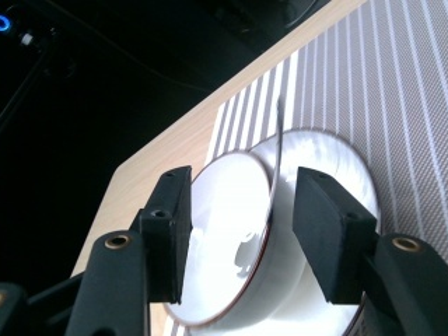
Out of the bowl seen at column 226, row 231 and the thin handle seen at column 279, row 143, the one further from the camera is the thin handle.
Out of the point at column 243, row 35 and the point at column 260, row 101, the one further from the camera is the point at column 243, row 35.
Out of the point at column 153, row 183 and the point at column 171, row 20, the one further from the camera is the point at column 171, row 20.
Out of the point at column 94, row 21 and the point at column 351, row 161, the one further from the camera is the point at column 94, row 21.
